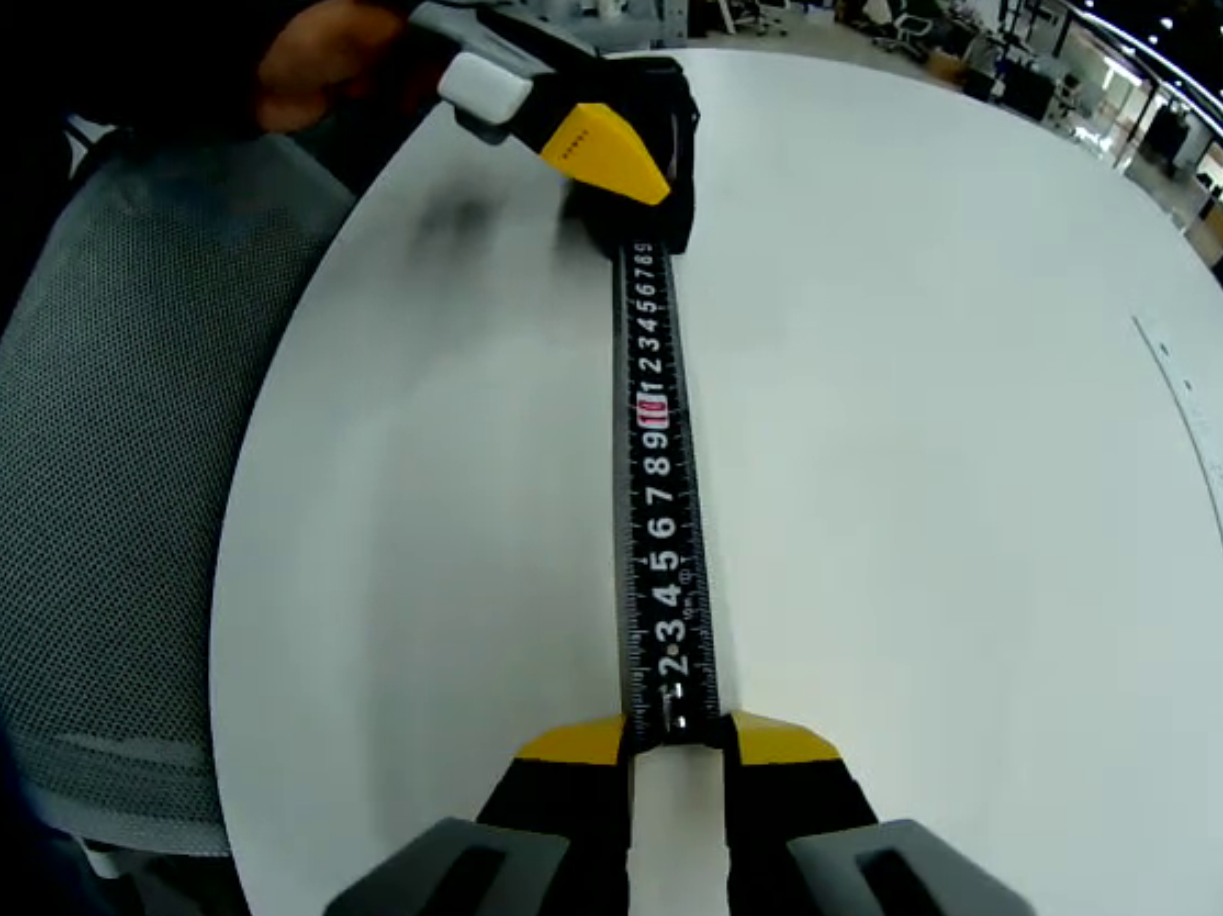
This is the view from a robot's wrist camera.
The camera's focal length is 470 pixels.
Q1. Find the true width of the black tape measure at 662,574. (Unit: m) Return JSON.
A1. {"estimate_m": 0.022}

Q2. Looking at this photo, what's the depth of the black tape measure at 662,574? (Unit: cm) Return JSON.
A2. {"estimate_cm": 12.2}

